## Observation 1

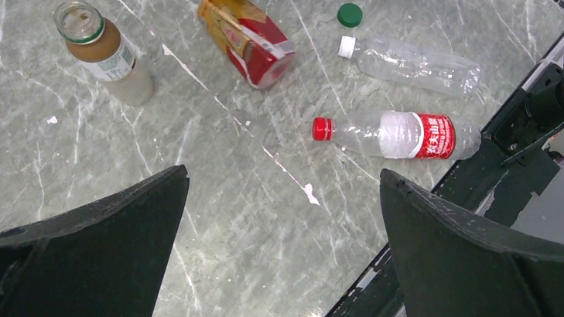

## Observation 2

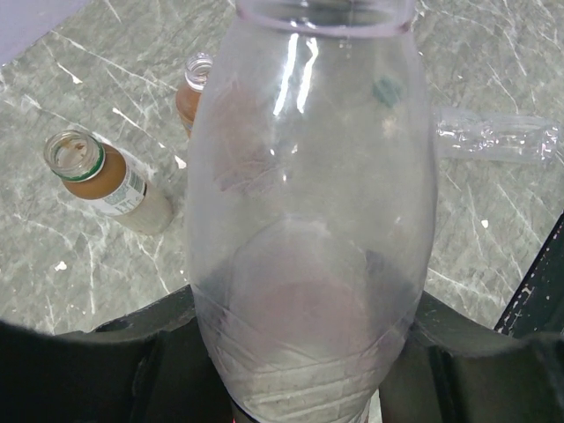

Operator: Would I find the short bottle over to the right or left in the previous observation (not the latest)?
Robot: Right
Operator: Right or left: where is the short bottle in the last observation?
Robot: Left
